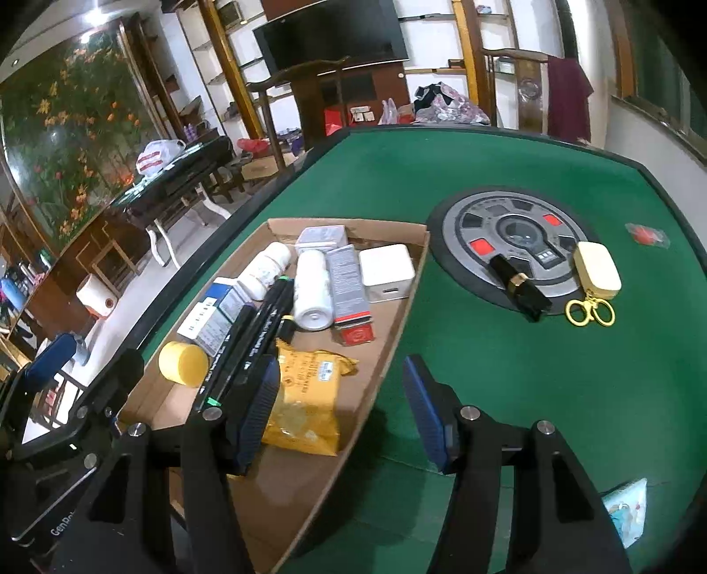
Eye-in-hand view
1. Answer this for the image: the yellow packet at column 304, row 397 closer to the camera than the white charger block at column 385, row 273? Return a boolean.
true
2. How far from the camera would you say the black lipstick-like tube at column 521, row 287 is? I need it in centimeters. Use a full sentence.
In this image, the depth of the black lipstick-like tube at column 521, row 287 is roughly 19.9 centimeters.
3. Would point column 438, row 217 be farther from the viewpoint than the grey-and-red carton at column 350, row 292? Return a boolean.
true
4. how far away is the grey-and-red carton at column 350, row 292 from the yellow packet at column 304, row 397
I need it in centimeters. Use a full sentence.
The direct distance between the yellow packet at column 304, row 397 and the grey-and-red carton at column 350, row 292 works out to 9.2 centimeters.
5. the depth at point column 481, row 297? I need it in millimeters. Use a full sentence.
From where the picture was taken, point column 481, row 297 is about 220 millimeters away.
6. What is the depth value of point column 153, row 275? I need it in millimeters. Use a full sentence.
The z-distance from the camera to point column 153, row 275 is 1940 millimeters.
